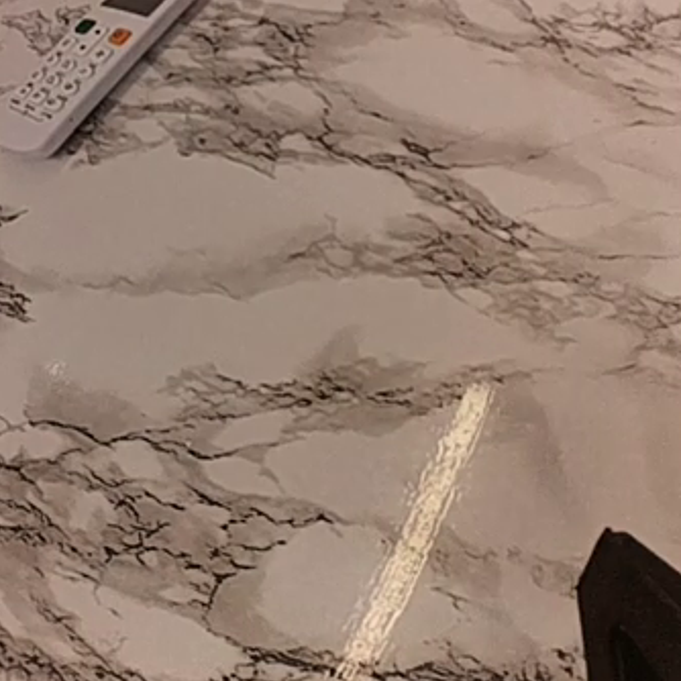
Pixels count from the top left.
Can you tell how far the small white remote at 113,35 is from the camera in inches? Answer in a sentence.
The range from the camera to the small white remote at 113,35 is 13.2 inches.
In the wrist-mounted camera's picture, how far above or below the tool's aim does the small white remote at 113,35 appear in inches? Answer in a sentence.
In the wrist view, the vertical jog that puts the tool tip in line with the small white remote at 113,35 is 1.2 inches up.
How far is the small white remote at 113,35 displaced sideways from the gripper fingers in inches? Answer in a sentence.
The off-center distance of the small white remote at 113,35 from the gripper centerline is 3.2 inches left.
